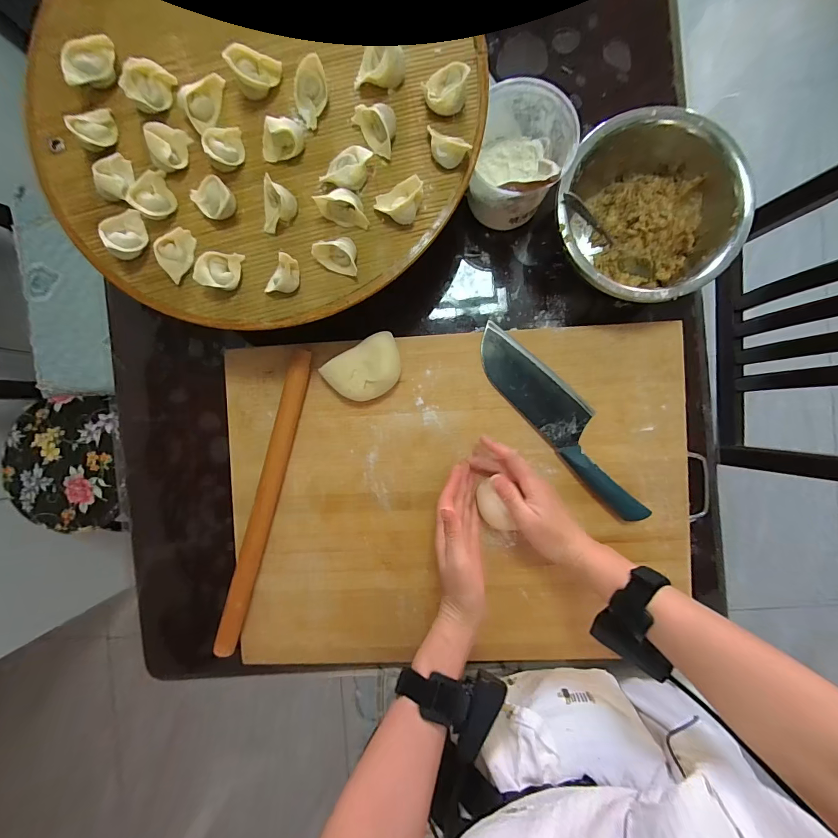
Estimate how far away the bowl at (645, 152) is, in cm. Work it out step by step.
Opposite edges: (556, 203), (755, 203)
True size: about 23.2 cm
Apparent size = 755 - 556 = 199 px
Focal length: about 380 px
Distance from the camera = focal length * true size / apparent size = 380 * 23.2 / 199 = 44.3 cm
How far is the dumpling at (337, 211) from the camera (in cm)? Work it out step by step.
Opposite edges: (312, 197), (368, 228)
True size: about 6.0 cm
Apparent size = sqrt((368 - 312)^2 + (228 - 197)^2) = 64 px
Distance from the camera = focal length * true size / apparent size = 380 * 6.0 / 64 = 35.6 cm
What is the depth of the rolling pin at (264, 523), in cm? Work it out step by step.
Opposite edges: (305, 349), (223, 657)
True size: about 39.2 cm
Apparent size = sqrt((305 - 223)^2 + (657 - 349)^2) = 319 px
Distance from the camera = focal length * true size / apparent size = 380 * 39.2 / 319 = 46.7 cm
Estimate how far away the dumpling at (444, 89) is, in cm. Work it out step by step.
Opposite edges: (449, 63), (449, 117)
True size: about 5.0 cm
Apparent size = 117 - 63 = 54 px
Distance from the camera = focal length * true size / apparent size = 380 * 5.0 / 54 = 35.2 cm
